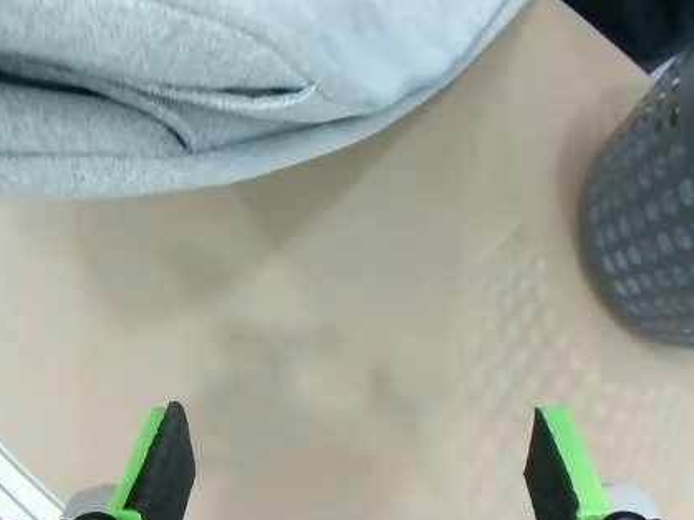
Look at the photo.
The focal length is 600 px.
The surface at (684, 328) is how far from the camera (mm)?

I'd estimate 348mm.

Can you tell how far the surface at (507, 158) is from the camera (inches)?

The surface at (507, 158) sits about 17.7in away.

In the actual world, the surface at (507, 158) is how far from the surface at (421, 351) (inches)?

Approximately 6.5in.

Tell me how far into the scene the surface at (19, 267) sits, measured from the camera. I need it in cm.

About 39.0cm from the camera.

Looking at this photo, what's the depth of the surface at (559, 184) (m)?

Depth: 0.452m.

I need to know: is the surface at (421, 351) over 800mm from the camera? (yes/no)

no

